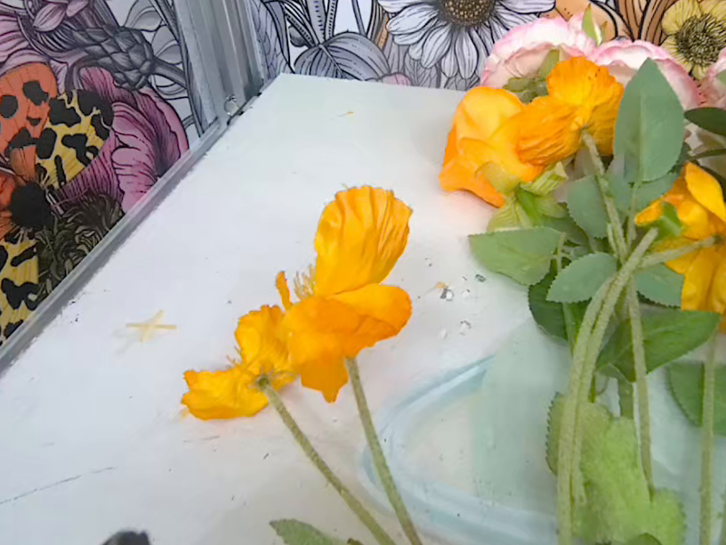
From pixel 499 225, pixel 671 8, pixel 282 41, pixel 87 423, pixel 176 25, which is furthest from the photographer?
pixel 282 41

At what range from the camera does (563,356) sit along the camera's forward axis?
259 millimetres

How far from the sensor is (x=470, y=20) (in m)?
0.426

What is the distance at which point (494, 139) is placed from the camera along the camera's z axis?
1.002 feet

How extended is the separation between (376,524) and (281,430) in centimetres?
5.6

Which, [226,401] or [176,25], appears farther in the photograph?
[176,25]

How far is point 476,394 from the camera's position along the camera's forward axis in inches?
9.90

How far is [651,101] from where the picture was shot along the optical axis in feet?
0.831

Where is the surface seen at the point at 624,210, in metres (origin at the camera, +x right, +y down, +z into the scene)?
(0.117, -0.026, 0.251)

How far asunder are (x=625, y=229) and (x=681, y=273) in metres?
0.030

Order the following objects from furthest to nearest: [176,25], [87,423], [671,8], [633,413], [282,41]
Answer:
[282,41] → [176,25] → [671,8] → [87,423] → [633,413]

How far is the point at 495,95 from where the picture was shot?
31.1 cm

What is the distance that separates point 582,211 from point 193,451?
0.192m

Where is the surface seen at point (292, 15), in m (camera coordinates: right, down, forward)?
(-0.053, -0.192, 0.475)

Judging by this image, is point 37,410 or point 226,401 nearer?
point 226,401

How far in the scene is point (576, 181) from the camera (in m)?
0.287

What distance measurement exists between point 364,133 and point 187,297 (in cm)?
16.3

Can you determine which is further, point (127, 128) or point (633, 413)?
point (127, 128)

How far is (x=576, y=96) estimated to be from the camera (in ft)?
0.964

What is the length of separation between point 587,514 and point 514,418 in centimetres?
6.7

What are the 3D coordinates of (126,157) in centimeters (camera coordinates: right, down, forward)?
(-15.7, -7.6, 43.4)

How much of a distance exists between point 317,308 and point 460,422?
9.1 centimetres

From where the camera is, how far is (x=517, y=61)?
1.155 feet
